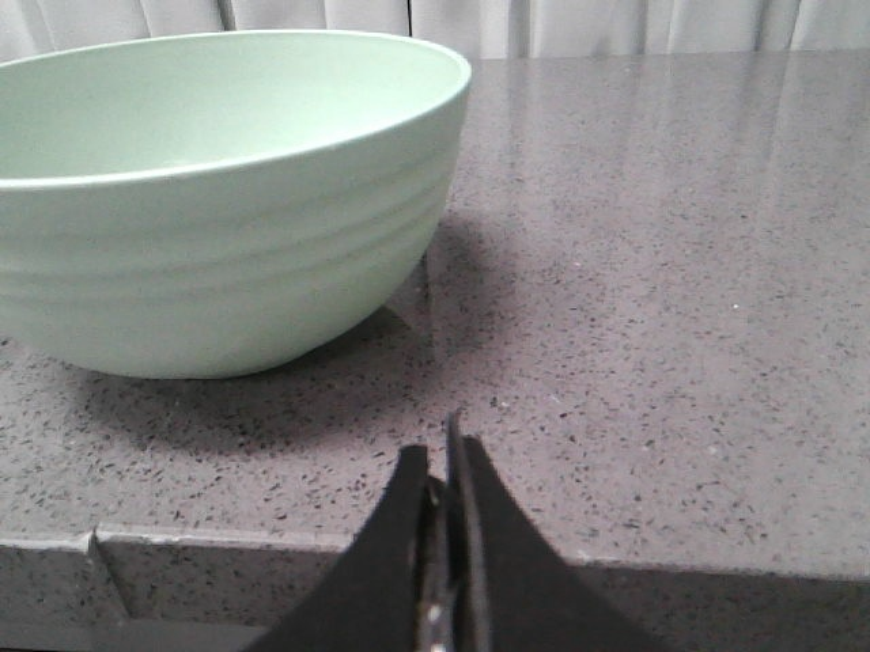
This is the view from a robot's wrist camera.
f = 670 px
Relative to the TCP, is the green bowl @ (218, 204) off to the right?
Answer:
no
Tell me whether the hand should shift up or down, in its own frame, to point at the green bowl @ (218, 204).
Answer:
up
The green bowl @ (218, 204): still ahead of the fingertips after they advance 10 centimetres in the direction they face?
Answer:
no
